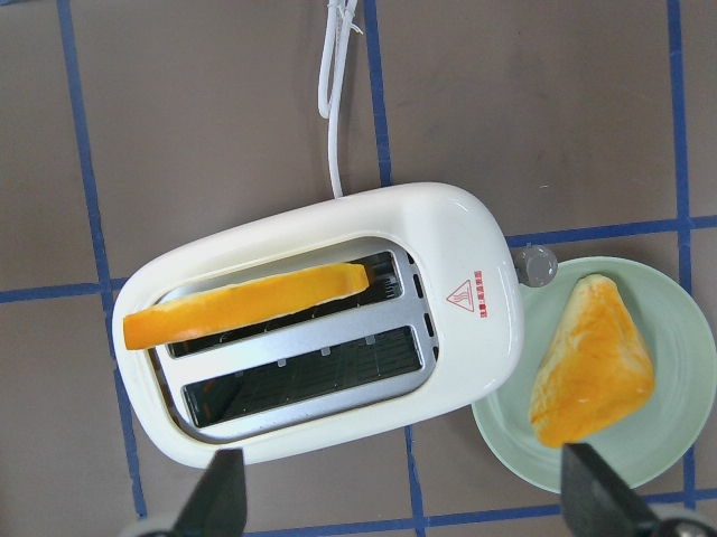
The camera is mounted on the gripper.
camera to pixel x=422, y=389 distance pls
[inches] 11.0 in
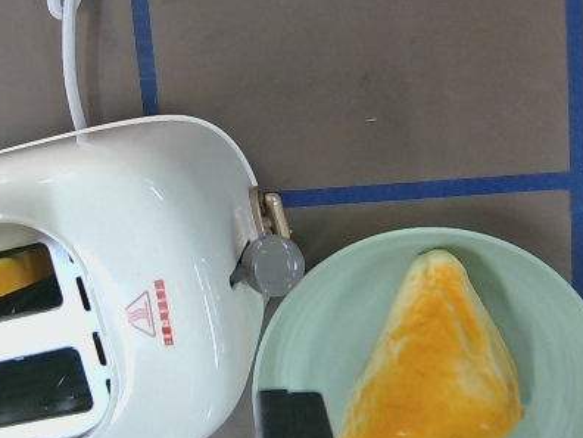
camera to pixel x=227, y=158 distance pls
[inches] 13.6 in
